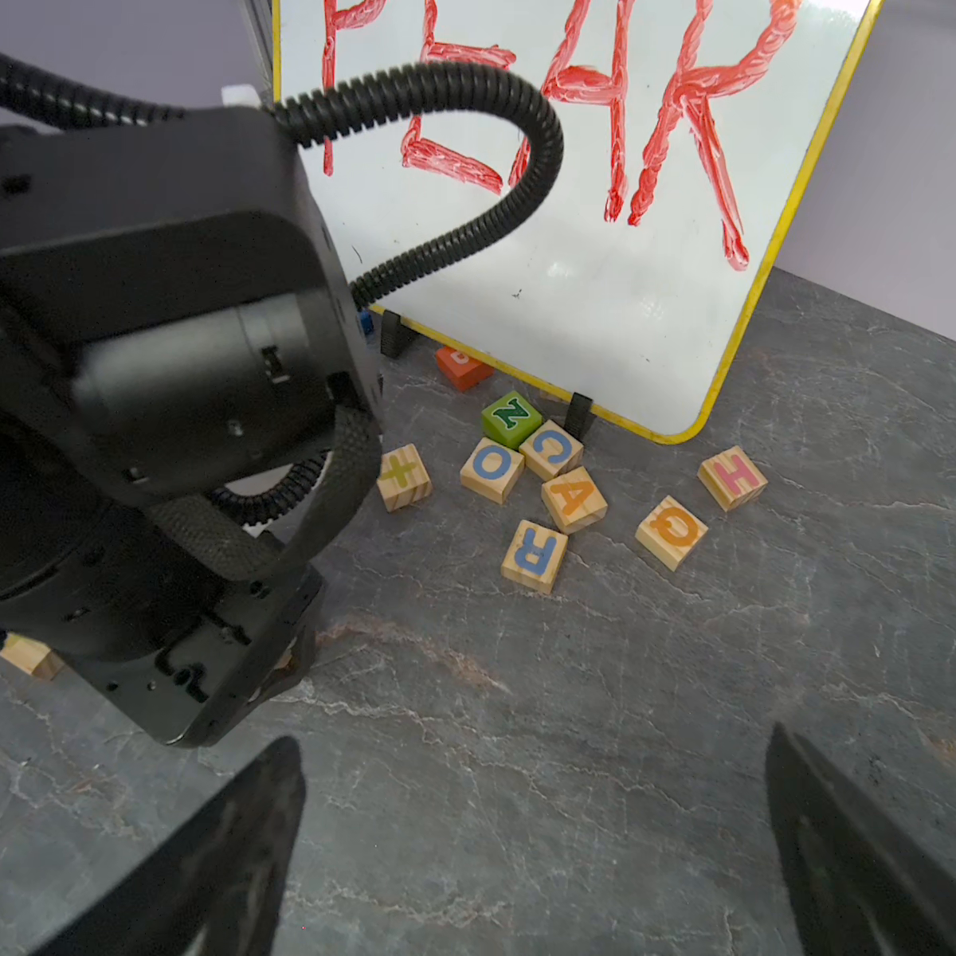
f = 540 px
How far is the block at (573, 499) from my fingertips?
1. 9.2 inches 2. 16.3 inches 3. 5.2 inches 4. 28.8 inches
1. 9.2 inches
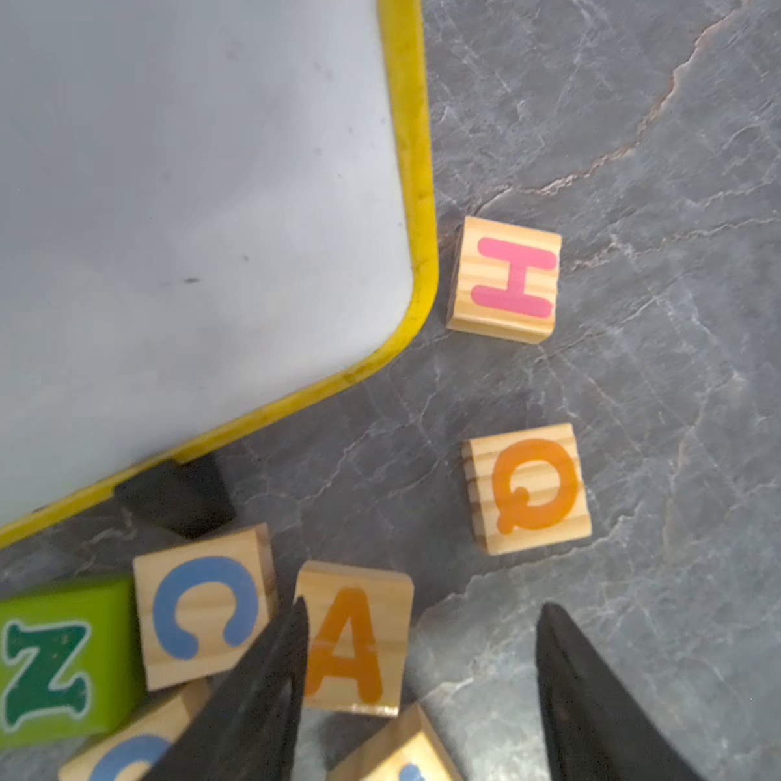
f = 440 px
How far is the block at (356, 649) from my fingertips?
0.9 inches.
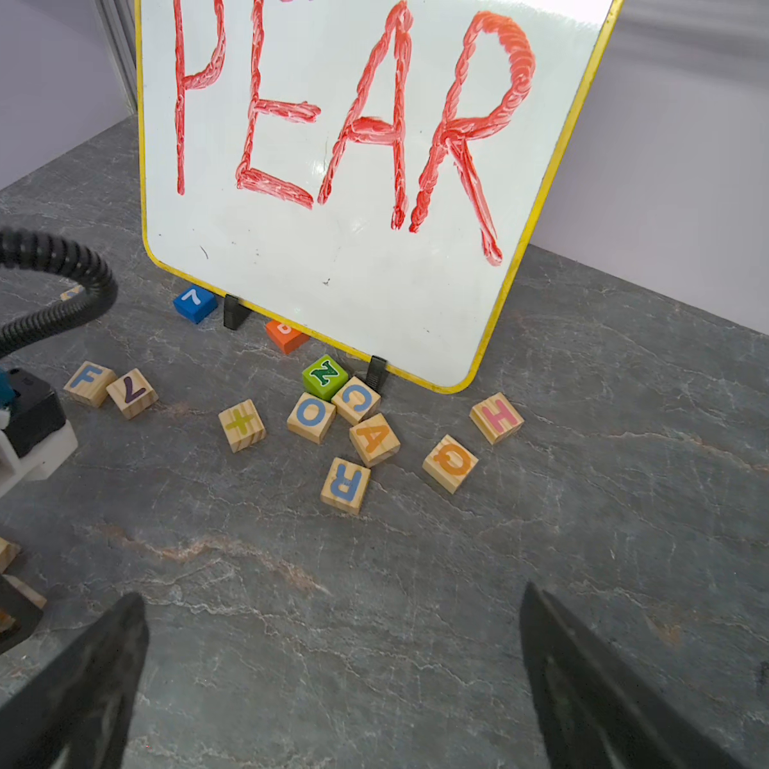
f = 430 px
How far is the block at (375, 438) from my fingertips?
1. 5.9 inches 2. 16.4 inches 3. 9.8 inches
3. 9.8 inches
